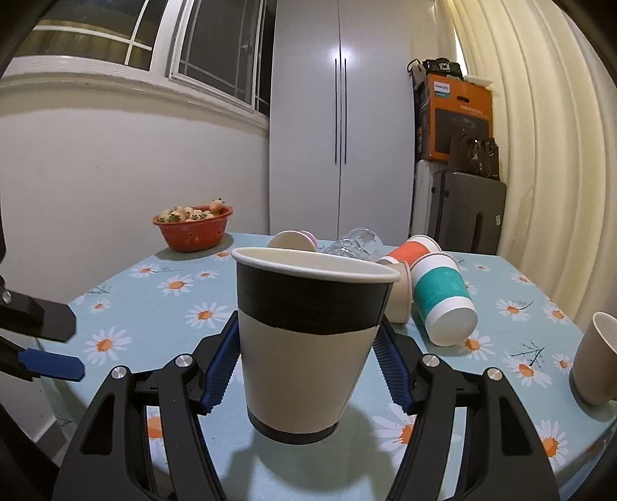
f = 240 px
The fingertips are 0.077 m off the tabletop.
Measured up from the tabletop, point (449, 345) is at 0.000 m.
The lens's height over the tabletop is 0.158 m.
